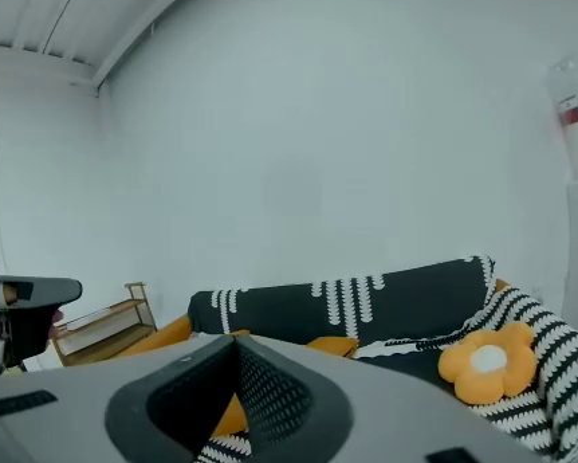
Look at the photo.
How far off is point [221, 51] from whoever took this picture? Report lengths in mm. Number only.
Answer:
945
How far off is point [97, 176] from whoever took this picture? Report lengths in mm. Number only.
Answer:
1215
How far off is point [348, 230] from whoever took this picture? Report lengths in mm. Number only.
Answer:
920
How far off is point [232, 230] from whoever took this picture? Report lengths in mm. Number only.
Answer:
1080
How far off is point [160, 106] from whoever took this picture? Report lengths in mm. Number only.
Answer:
1118
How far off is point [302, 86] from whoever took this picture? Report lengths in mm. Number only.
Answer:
879
